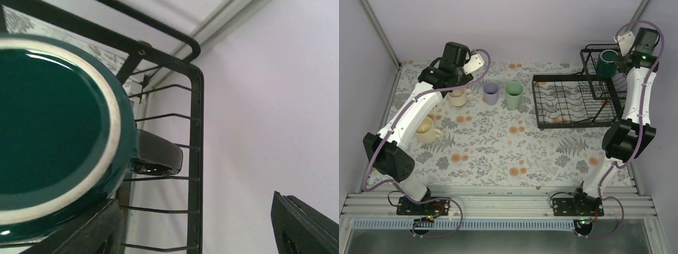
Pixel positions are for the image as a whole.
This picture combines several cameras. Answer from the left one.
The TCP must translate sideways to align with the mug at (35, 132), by 2.5 inches left.
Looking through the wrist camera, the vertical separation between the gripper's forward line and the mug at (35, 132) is 1.3 inches up.
